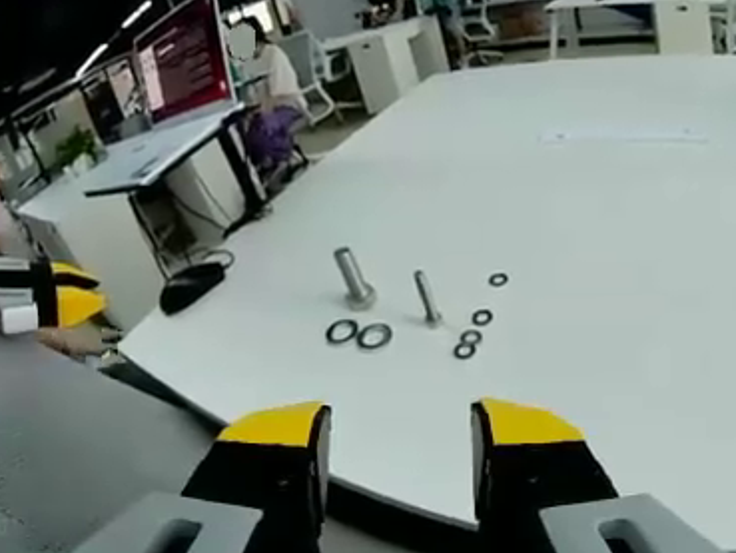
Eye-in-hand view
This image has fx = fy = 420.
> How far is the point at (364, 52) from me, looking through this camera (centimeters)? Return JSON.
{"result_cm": 345.4}
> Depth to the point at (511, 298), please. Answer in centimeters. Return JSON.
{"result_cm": 38.5}
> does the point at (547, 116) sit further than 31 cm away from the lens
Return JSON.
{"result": true}
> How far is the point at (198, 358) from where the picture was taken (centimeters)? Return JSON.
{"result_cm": 46.4}
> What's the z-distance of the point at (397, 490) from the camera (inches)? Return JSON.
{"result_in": 10.7}
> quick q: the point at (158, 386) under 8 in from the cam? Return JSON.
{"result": false}
